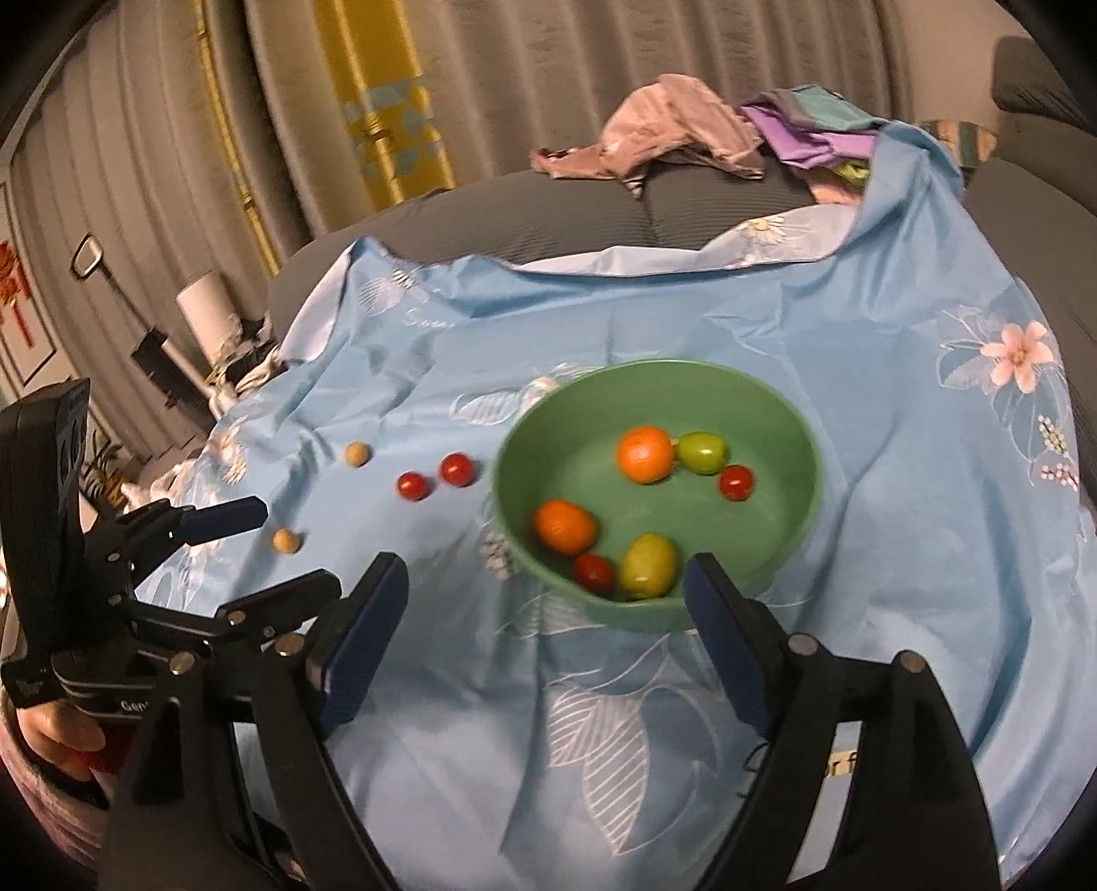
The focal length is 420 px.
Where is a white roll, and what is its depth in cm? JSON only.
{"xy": [207, 308], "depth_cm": 93.0}
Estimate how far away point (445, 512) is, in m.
0.355
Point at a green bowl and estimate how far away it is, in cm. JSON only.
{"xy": [561, 449], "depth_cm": 33.1}
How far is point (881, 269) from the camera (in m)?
0.411
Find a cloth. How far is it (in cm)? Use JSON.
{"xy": [676, 122], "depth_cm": 45.5}
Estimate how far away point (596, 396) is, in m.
0.328
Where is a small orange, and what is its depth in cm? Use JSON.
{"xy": [565, 527], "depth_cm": 27.2}
